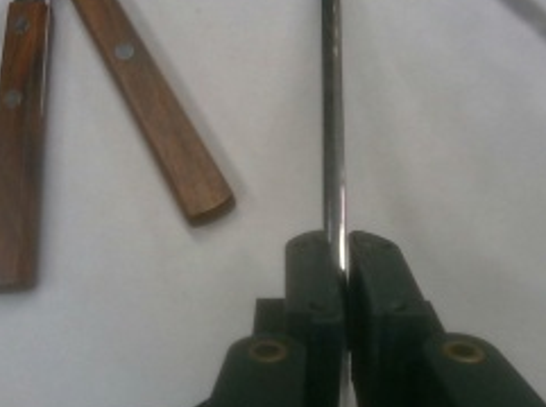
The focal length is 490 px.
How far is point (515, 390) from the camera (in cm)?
6.1
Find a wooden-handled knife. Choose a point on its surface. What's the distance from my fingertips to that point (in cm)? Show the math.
Where the fingertips would meet: at (332, 267), depth ≈ 11.2 cm
Wooden-handled knife: at (189, 168), depth ≈ 14.7 cm
Forward = object depth - fingertip depth = 14.7 - 11.2 = 3.5 cm
Right of the fingertips ≈ -4.0 cm
Down from the fingertips ≈ -2.7 cm
Distance = √(forward² + right² + down²) = √(3.5² + (-4.0)² + (-2.7)²) = 6.0 cm
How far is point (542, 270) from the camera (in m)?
0.145
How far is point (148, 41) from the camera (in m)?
0.169
